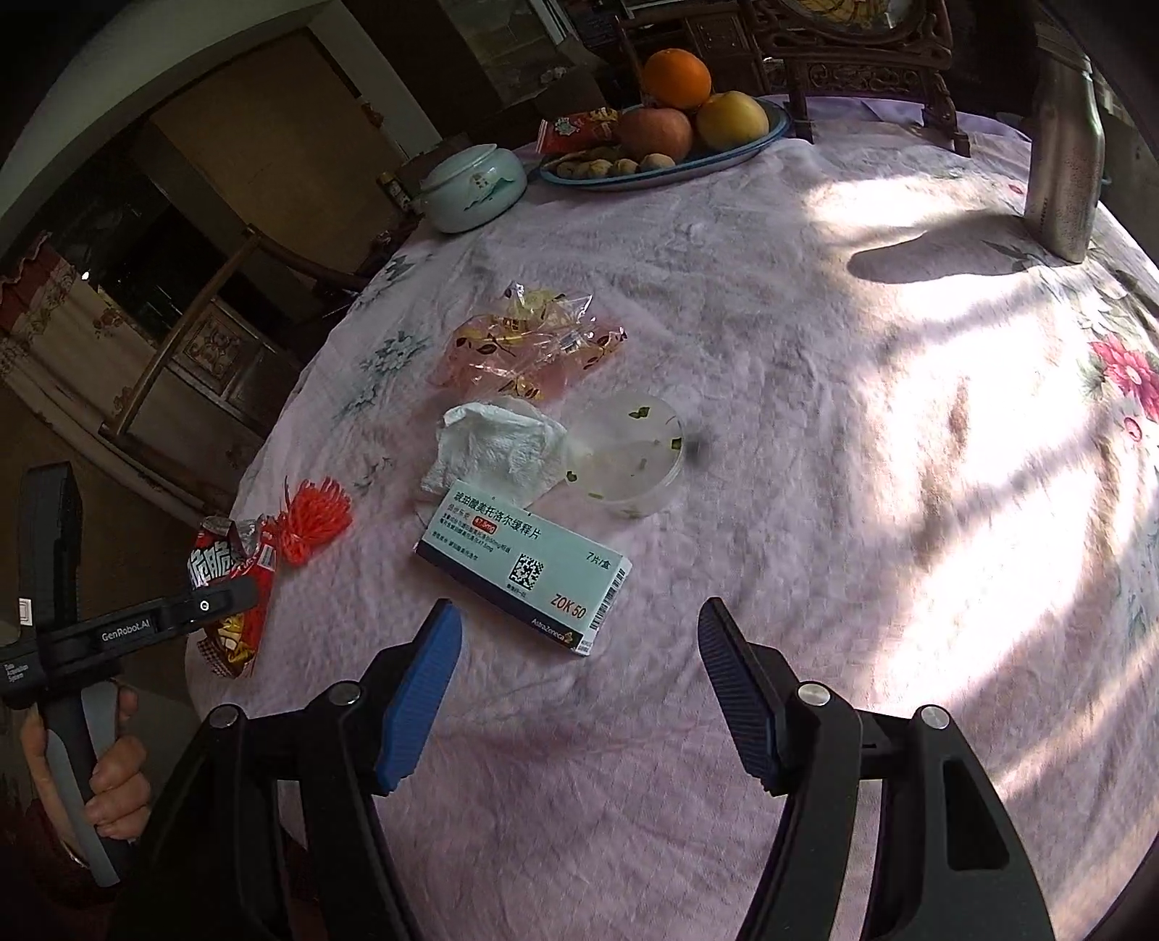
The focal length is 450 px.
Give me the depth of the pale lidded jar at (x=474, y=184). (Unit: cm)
41.7 centimeters.
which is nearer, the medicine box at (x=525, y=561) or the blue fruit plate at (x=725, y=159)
The medicine box.
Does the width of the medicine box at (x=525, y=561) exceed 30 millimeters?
Yes.
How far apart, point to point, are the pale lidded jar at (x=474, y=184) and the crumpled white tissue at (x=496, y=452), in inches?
15.6 inches.
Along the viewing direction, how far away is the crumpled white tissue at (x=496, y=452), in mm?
223 millimeters.
